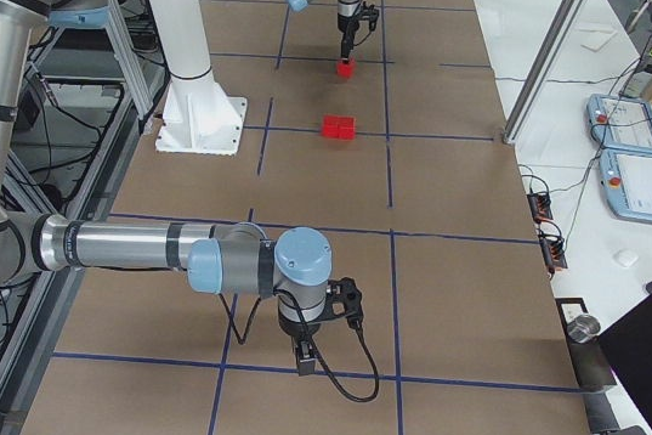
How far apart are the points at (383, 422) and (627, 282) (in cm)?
85.2
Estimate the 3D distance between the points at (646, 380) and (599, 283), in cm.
43.7
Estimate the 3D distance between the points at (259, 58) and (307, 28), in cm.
28.7
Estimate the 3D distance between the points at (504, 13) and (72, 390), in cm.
228.1
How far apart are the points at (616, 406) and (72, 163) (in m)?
2.555
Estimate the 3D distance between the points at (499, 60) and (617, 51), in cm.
53.8
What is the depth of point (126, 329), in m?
1.081
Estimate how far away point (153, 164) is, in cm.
139.5
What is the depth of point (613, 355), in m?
0.977
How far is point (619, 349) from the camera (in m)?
0.955
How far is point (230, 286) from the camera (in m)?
0.605
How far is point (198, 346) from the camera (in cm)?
105.3
